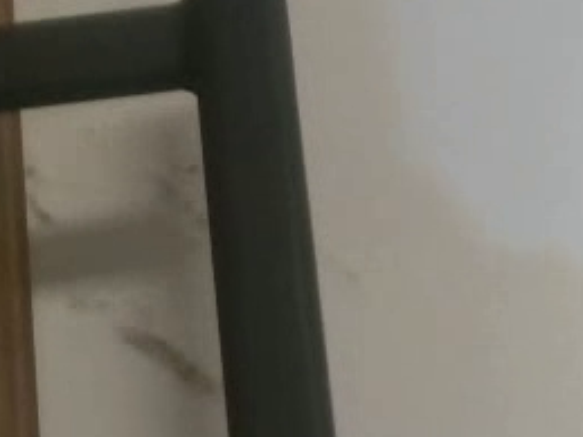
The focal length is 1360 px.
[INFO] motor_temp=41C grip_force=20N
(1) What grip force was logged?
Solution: The logged grip force was 20 N.
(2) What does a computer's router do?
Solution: A router passes data between networks, such as a home network and the internet.
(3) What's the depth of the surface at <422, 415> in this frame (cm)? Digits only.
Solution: 25.3
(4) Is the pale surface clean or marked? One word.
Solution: Marked
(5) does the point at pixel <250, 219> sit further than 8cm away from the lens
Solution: Yes
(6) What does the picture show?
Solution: A blurry close-up of a dark frame made of two joined bars in front of a pale, scuffed surface, with a brown strip at the left edge.
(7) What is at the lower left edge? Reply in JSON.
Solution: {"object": "narrow brown strip"}
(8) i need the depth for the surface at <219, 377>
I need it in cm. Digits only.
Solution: 25.9
